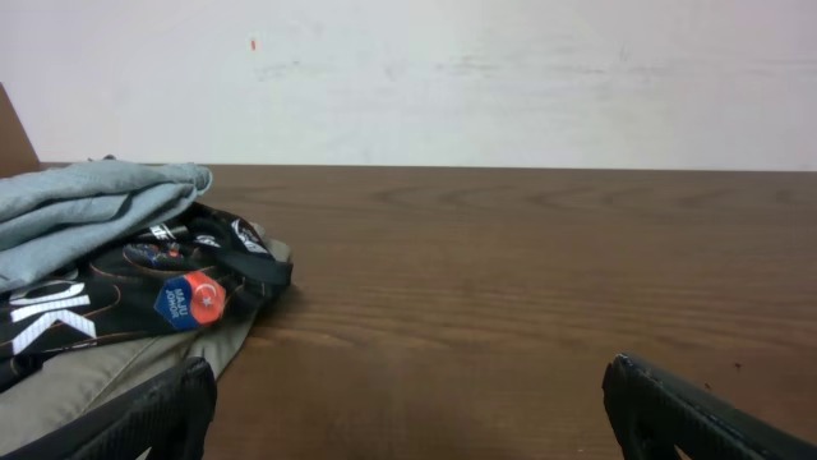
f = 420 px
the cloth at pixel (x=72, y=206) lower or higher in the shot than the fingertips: higher
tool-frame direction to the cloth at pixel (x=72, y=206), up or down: down
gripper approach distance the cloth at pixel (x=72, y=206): 15.6 centimeters
